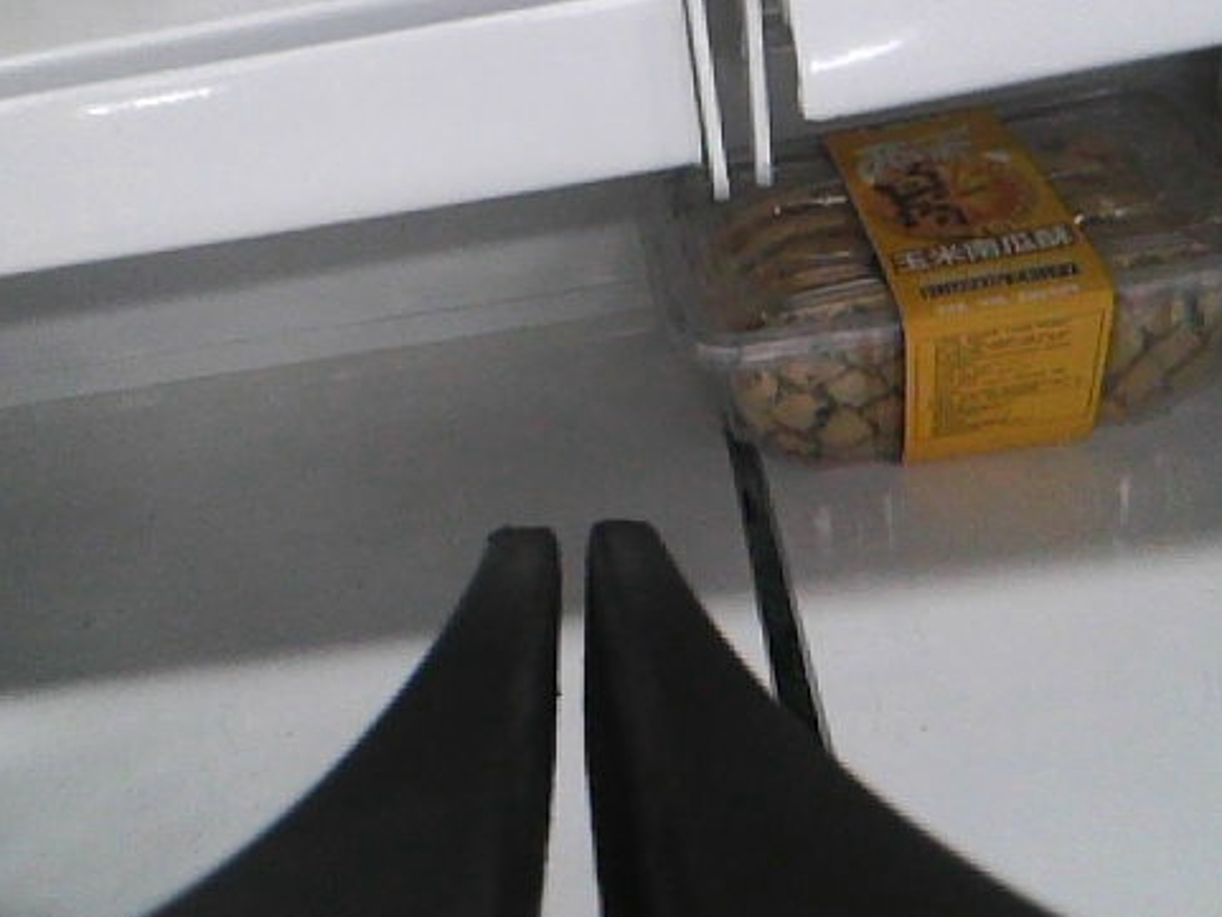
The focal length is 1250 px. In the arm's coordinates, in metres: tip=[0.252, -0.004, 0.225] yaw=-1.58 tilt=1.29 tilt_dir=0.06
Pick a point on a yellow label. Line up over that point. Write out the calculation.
Yellow label: at (974, 280)
Where the gripper would land: (563, 622)
Offset right in the picture ≈ 0.115 m
Offset up in the picture ≈ 0.292 m
Picture right, in the arm's axes = (cos(yaw), sin(yaw)) = (cos(-1.58), sin(-1.58)) = (-0.009, -1.000)
Picture up, in the arm's axes = (-sin(yaw), cos(yaw)) = (1.000, -0.009)
Move = offset right × picture right + offset up × picture up = 0.115 × (-0.009, -1.000) + 0.292 × (1.000, -0.009) = (0.291, -0.118) m
Target = tip + move = (0.252, -0.004) + (0.291, -0.118) = (0.543, -0.122) m
Length of the move = √(0.291² + (-0.118)²) = 0.314 m
Already lined up (within 0.02 m)? 0.314 ≥ 0.02, so no
